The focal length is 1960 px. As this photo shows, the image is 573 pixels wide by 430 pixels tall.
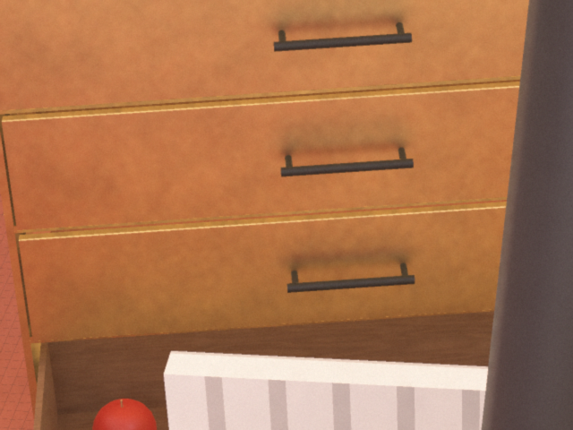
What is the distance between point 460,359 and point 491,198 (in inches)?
10.60

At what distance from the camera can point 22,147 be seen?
2186 mm

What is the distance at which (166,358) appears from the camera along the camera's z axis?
7.954ft

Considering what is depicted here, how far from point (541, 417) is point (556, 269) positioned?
6.5 centimetres

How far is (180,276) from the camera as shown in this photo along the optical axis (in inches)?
90.20

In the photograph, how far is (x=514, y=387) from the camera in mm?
694

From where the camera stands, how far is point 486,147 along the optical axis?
7.282 feet

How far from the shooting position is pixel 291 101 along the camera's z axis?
2175mm

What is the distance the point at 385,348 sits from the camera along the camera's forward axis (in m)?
2.435

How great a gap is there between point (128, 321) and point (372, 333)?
1.018ft

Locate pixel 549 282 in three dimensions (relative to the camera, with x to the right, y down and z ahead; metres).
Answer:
(0.088, 0.023, 0.658)

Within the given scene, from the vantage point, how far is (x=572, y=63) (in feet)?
1.999

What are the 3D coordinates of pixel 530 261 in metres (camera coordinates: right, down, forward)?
(0.082, 0.016, 0.662)

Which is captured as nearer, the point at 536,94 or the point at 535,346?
the point at 536,94

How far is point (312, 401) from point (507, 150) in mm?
1246

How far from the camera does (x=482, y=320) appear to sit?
95.25 inches

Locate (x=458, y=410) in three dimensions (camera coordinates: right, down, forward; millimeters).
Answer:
(88, 100, 1002)

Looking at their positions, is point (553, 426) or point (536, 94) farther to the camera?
point (553, 426)

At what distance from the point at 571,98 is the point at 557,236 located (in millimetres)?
53

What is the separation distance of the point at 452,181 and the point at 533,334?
1.573 metres
